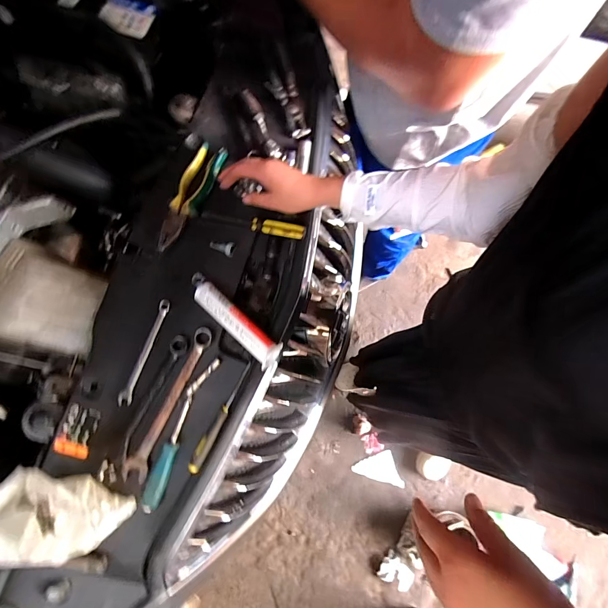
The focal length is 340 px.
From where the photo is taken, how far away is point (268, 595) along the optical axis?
1.205m

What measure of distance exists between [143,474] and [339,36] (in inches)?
23.58

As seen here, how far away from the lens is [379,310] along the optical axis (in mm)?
1426

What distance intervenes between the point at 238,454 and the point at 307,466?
903 millimetres

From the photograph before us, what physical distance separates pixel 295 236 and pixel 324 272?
9.5 cm

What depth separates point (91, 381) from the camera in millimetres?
487

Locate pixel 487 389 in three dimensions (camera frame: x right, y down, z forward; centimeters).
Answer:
(18.0, 8.4, 33.1)

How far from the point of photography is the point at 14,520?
33.9cm

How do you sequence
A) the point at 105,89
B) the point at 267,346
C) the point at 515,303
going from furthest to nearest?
1. the point at 105,89
2. the point at 267,346
3. the point at 515,303

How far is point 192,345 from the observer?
0.490 meters

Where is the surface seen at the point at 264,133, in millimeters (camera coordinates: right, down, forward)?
(-66, -288, 568)

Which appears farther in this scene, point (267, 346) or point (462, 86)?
point (267, 346)

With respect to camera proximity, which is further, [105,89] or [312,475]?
[312,475]

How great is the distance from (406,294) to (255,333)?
1113mm

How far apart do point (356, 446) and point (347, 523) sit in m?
0.274

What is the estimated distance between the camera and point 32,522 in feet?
1.089

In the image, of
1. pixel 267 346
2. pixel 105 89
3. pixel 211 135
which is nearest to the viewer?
pixel 267 346

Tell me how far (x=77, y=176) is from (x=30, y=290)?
211 millimetres

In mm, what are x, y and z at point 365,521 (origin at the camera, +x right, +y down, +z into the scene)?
(232, 815, 1263)

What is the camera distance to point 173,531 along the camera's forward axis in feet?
1.477

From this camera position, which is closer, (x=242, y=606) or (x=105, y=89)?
(x=105, y=89)

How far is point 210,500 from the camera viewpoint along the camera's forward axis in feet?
1.605

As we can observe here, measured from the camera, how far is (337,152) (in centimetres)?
63.3
